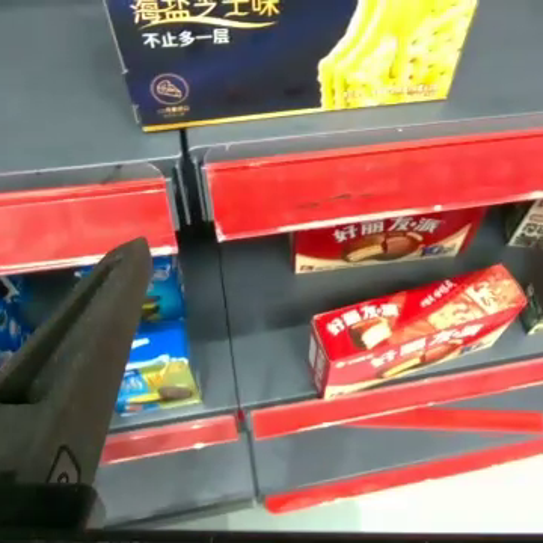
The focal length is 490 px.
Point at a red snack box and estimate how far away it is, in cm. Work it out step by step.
Position in the image: (398, 332)
Endpoints: (310, 360), (525, 300)
Apparent span = sqrt((525 - 310)^2 + (360 - 300)^2) = 223 px
True span: about 24.8 cm
Distance from the camera = focal length * true span / apparent span = 490 * 24.8 / 223 = 54.5 cm
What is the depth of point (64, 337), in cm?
8.9
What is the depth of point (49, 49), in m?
0.297
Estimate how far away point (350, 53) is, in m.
0.226
